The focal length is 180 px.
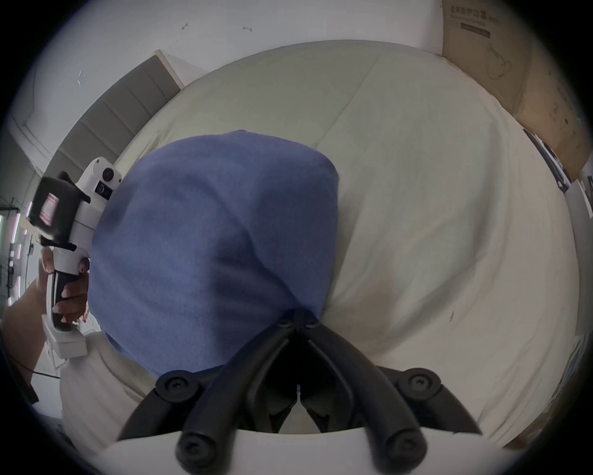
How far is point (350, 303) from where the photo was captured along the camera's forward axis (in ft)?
0.292

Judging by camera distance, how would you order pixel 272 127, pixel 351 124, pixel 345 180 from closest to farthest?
pixel 345 180
pixel 351 124
pixel 272 127

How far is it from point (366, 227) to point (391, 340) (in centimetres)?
6.8

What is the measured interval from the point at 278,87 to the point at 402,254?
293 millimetres

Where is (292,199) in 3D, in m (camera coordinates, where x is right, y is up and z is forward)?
(-0.002, 0.023, 0.105)

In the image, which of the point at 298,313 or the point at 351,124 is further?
the point at 351,124

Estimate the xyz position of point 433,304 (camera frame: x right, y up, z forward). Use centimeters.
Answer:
(7.8, -3.8, 7.6)

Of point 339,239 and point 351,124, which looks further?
point 351,124

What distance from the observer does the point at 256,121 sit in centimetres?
17.8

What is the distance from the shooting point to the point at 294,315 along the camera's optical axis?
0.309ft

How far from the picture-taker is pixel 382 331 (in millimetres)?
79

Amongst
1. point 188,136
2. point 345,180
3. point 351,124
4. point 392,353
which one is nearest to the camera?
point 392,353

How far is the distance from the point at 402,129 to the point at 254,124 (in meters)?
0.160

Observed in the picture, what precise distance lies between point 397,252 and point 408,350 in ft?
0.189

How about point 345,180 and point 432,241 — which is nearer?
point 432,241

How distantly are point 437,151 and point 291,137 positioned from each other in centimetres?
13.6

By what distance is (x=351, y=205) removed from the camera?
0.110 metres

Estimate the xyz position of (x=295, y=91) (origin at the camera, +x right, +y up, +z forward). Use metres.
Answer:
(-0.002, 0.210, 0.195)

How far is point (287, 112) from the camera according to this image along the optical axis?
17.1cm

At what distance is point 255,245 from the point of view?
0.104m

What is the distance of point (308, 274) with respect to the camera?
10.5 cm

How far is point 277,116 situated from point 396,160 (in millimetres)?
139

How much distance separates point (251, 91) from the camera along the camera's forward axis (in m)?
0.235
